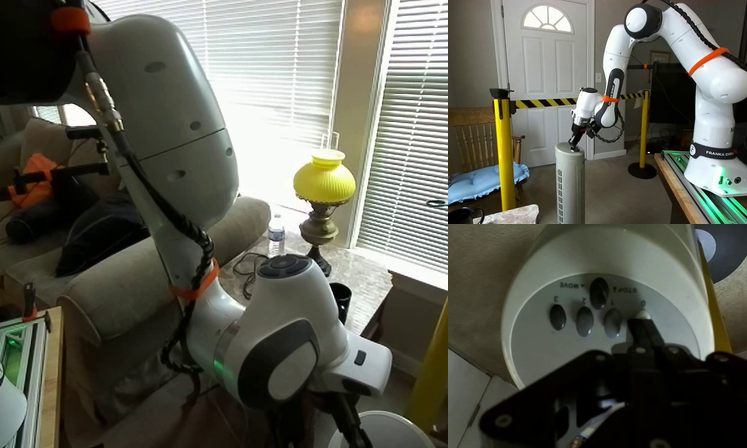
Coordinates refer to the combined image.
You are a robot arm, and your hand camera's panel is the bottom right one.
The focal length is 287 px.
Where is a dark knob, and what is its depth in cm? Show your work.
Pixel: (599, 293)
Opposite edges: (599, 277), (599, 309)
Span in the image = 309 - 277 = 32 px
Physical span ≈ 1.8 cm
Depth = focal length × physical span / span in the image = 287 × 1.8 / 32 = 16.1 cm
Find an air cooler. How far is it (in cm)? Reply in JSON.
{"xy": [604, 250], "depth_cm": 15.8}
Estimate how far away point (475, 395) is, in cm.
140.3
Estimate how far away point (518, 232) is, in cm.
97.9
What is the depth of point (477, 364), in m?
1.501
